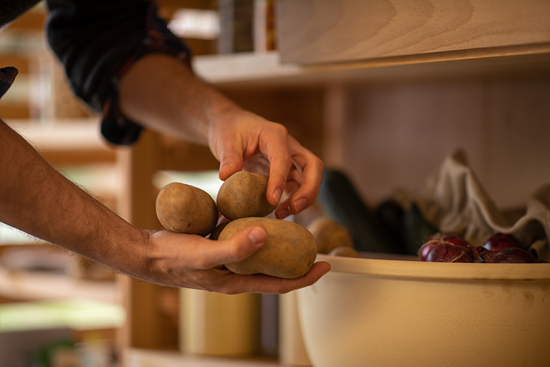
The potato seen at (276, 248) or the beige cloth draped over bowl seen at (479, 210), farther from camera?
beige cloth draped over bowl

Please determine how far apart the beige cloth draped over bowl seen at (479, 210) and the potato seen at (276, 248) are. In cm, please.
34.1

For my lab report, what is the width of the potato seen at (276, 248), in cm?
5.6

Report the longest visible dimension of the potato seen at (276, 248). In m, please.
0.101

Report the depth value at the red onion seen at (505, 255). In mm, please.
866

